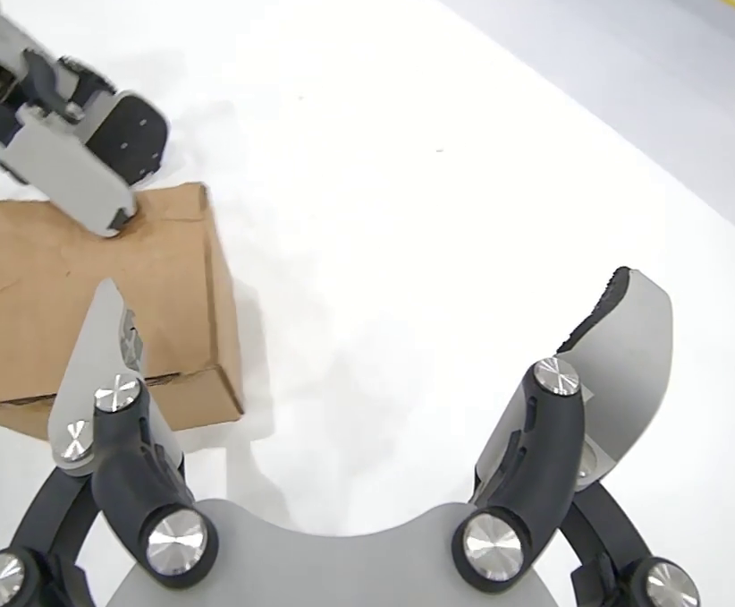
18 cm — is the spot at (317, 89) closer than that to the camera?
Answer: Nope
Which one is closer to the lens, the spot at (586, 246) or the spot at (640, 93), in this image? Reply in plain English.
Answer: Between the spot at (586, 246) and the spot at (640, 93), the one that comes first in depth is the spot at (586, 246).
Verify: the spot at (364, 243) has smaller depth from the camera than the spot at (621, 123).
Answer: Yep
Find the distance between the spot at (444, 172) and the camera. Measure in cm. Reply in plain English.
Answer: Seen from the camera, the spot at (444, 172) lies at a depth of 29.0 cm.
What's the distance between the spot at (621, 123) and the spot at (364, 243)? Measure in cm. Reply in plain English.
Answer: Going straight from the spot at (621, 123) to the spot at (364, 243) covers 148.5 cm.
What's the distance from my viewpoint to the spot at (176, 379)? Measure in cm. Reply in plain English.
Answer: The distance between the camera and the spot at (176, 379) comes out to 15.1 cm.
